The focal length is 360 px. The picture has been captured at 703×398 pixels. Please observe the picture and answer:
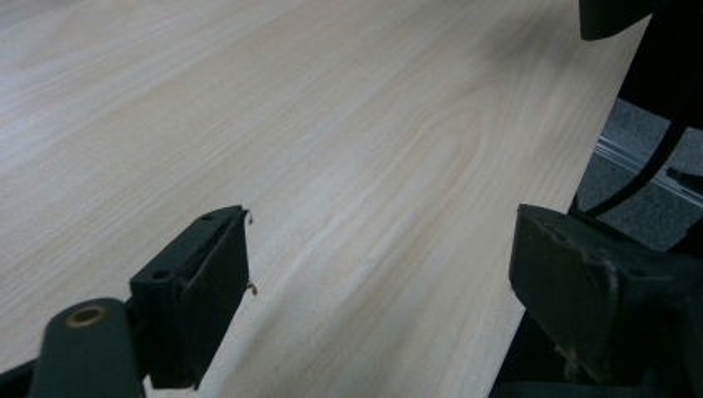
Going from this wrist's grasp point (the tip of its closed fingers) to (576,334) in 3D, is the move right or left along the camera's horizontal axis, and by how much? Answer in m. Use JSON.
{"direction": "right", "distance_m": 0.035}

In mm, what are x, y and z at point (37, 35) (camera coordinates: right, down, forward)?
(-158, -82, 180)

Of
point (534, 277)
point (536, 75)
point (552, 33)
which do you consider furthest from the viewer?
point (552, 33)

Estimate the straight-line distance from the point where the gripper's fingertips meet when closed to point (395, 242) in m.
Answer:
0.03

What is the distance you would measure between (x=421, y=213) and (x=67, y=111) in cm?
16.1

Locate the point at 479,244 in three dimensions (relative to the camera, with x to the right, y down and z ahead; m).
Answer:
(0.054, 0.019, 0.150)

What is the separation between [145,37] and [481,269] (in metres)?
0.20

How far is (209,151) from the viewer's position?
156 millimetres

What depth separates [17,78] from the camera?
0.535ft

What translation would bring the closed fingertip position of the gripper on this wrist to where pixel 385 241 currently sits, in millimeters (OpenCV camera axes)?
(4, 9, 31)

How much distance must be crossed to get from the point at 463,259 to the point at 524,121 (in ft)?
0.32

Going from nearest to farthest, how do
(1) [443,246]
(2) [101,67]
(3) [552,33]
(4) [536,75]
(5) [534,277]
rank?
(5) [534,277] < (1) [443,246] < (2) [101,67] < (4) [536,75] < (3) [552,33]

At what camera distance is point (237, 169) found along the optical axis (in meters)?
0.15

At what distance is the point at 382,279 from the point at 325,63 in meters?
0.13

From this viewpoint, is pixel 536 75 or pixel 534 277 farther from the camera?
pixel 536 75

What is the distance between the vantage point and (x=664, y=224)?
84.8 centimetres

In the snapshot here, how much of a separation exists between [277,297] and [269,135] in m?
0.08

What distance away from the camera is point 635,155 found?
0.95 metres

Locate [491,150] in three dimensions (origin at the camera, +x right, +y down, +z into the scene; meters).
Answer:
(0.071, -0.025, 0.181)

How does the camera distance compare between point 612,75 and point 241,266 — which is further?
point 612,75

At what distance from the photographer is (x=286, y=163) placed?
0.16 m

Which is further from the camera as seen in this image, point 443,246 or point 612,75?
point 612,75

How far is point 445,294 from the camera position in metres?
0.14

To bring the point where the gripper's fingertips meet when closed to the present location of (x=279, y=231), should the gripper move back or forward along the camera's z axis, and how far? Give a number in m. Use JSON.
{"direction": "forward", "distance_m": 0.027}

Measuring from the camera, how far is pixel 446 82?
20.6 cm

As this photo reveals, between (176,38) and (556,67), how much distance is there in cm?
22.8

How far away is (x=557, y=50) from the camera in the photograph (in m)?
0.24
